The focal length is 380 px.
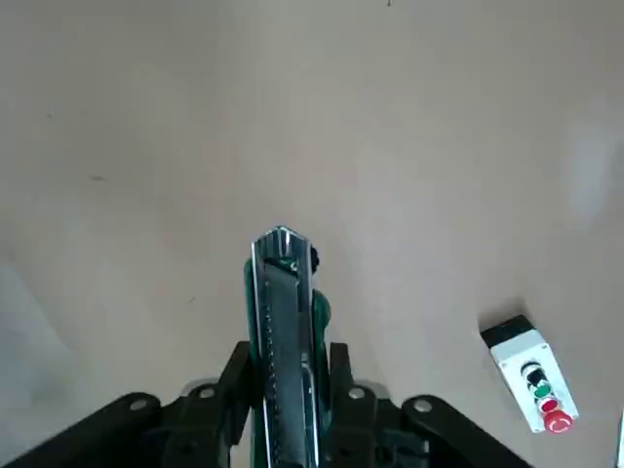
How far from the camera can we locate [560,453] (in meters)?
0.67

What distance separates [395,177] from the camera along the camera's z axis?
468mm

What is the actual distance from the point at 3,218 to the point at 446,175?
0.57 m

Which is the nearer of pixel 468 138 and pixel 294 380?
pixel 294 380

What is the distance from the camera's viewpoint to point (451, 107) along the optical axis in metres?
0.44

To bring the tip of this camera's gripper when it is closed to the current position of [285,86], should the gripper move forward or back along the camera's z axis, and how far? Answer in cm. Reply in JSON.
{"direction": "forward", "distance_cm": 26.9}

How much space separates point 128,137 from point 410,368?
0.51 metres

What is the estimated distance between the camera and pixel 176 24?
39.9 cm

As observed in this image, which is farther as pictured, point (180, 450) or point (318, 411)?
point (318, 411)

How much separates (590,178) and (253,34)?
44.1cm

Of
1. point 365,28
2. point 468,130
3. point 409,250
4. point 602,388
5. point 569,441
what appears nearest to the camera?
point 365,28

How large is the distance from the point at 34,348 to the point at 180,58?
48.1cm

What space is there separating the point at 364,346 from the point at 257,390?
457 mm

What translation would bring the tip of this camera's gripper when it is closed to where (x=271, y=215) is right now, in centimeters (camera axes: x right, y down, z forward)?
(-4.6, -8.1, 33.1)

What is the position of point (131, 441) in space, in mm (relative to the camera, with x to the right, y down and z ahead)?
(-47, 52, 97)

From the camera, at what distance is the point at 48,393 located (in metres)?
0.60

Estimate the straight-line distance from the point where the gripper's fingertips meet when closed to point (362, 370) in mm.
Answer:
467

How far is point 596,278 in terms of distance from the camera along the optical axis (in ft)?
1.73

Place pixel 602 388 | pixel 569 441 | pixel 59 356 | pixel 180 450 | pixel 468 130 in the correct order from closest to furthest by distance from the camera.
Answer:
pixel 180 450 → pixel 468 130 → pixel 59 356 → pixel 602 388 → pixel 569 441

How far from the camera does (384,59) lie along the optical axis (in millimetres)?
415

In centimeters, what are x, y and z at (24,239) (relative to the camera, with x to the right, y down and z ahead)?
(-38.2, 0.0, 49.6)

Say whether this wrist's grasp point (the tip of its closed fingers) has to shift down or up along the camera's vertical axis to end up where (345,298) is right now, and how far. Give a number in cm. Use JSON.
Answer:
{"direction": "down", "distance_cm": 3.4}

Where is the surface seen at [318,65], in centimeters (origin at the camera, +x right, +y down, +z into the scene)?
(0.5, -19.2, 41.7)

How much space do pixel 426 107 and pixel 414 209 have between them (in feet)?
0.41

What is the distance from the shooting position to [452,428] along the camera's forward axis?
0.303 feet

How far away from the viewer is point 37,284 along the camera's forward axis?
0.52 metres

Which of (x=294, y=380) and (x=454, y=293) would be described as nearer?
(x=294, y=380)
